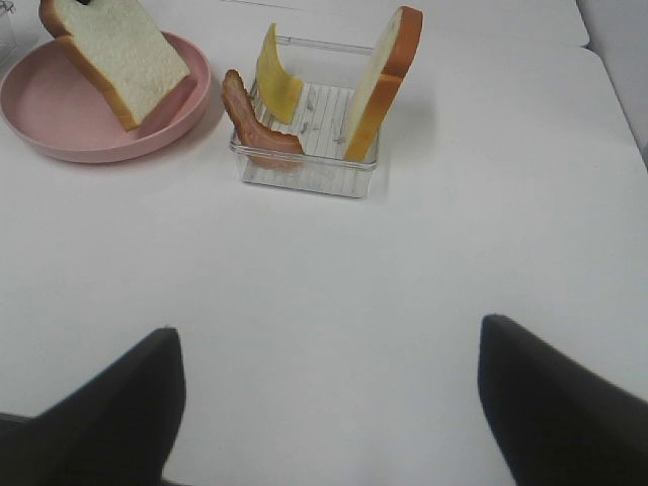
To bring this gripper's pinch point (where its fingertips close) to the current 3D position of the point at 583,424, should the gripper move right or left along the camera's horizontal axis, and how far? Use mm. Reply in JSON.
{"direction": "right", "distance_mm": 39}

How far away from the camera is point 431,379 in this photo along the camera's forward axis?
1.199ft

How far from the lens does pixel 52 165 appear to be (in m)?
0.48

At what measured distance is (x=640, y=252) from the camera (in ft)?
1.48

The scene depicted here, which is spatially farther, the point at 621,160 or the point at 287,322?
the point at 621,160

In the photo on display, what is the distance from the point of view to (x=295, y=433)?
33.6cm

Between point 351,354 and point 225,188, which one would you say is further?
point 225,188

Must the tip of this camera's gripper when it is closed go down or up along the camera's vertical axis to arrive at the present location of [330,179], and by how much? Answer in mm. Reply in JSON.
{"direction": "up", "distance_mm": 73}

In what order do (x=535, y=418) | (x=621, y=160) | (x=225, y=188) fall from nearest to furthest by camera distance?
(x=535, y=418) < (x=225, y=188) < (x=621, y=160)

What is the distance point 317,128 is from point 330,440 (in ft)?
1.04

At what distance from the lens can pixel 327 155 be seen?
511mm

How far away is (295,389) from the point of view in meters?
0.35

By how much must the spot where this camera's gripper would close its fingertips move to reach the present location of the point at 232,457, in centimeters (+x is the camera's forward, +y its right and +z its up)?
(20.5, -5.9, -11.7)

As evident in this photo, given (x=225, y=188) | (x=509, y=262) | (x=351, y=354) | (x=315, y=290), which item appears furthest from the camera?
(x=225, y=188)

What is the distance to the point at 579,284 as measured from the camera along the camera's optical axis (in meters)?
0.43

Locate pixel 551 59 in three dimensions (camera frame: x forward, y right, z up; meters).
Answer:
(0.644, 0.286, 0.209)

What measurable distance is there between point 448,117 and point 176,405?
0.50 m

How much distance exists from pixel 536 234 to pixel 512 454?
0.39m

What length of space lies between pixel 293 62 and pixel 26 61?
0.28 metres

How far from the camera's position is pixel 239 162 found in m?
0.46

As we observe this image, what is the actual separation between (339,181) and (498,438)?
36.5cm

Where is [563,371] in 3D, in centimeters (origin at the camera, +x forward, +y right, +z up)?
(9.0, 4.2, -2.6)

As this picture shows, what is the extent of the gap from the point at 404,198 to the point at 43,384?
12.82 inches

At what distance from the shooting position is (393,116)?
0.56 meters

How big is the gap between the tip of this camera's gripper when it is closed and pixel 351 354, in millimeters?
262

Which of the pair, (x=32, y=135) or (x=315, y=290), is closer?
(x=315, y=290)

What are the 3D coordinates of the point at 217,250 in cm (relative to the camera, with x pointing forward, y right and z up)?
(42.8, -9.1, -2.2)
